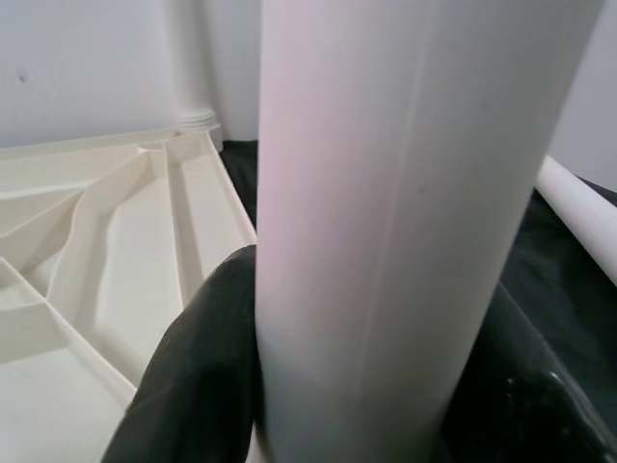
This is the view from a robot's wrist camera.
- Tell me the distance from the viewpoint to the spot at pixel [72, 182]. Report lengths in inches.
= 16.8
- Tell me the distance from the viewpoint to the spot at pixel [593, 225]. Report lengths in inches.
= 11.3
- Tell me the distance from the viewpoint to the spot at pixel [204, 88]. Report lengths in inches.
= 20.0
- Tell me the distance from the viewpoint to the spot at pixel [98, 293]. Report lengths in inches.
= 9.3
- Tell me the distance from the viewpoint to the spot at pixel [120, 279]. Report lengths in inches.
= 9.8
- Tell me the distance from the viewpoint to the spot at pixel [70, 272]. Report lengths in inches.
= 9.8
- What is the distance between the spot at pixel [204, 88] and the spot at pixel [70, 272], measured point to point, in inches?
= 13.1
